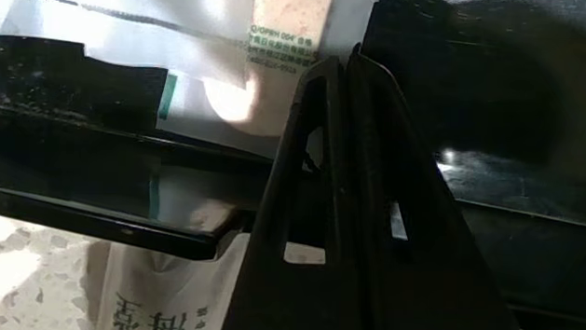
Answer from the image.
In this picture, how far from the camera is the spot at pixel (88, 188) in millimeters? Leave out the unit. 120
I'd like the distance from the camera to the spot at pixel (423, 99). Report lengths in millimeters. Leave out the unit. 139
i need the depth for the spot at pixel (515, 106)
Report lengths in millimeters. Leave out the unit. 136
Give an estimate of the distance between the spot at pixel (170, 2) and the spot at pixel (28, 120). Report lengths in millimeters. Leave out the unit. 46
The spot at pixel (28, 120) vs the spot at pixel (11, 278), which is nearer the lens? spot at pixel (28, 120)
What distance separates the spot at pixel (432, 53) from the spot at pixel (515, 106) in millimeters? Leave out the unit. 22
